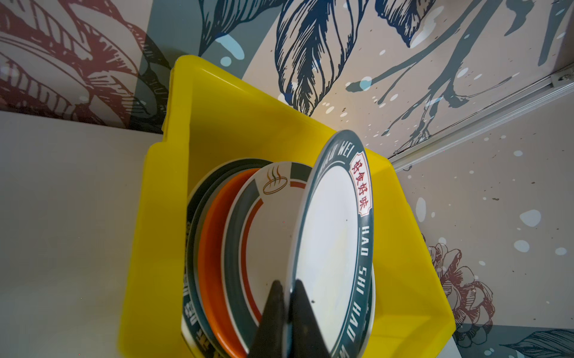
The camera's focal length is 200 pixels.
**Question:** What's the distance from the claw tips to the orange plate at (211,263)?
(A) 1 cm
(B) 2 cm
(C) 3 cm
(D) 8 cm
**Answer:** D

